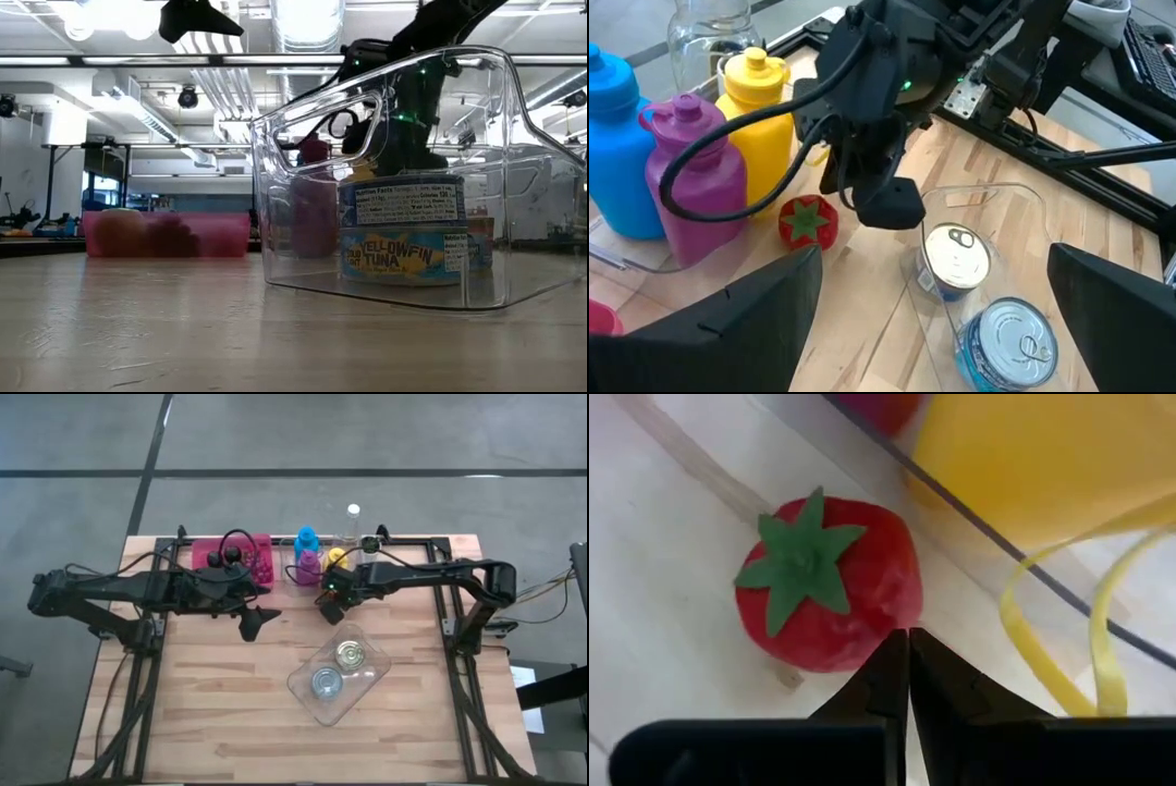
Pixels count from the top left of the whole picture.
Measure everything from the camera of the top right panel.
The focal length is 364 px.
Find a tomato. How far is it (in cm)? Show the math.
Pixel: (808, 222)
Endpoints: (778, 222), (837, 222)
Size in the image = 837 - 778 = 59 px
Physical size: about 6.3 cm
Depth = focal length * physical size / size in the image = 364 * 6.3 / 59 = 38.9 cm
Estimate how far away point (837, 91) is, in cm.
24.3
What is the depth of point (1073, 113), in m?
2.26
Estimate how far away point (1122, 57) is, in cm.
89.9
